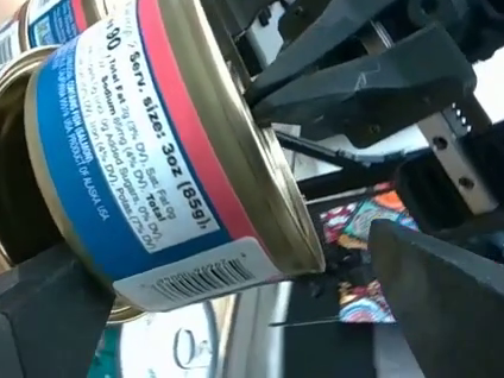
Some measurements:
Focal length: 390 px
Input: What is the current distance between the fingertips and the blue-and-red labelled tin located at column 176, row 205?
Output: The fingertips are 38 mm from the blue-and-red labelled tin located at column 176, row 205.
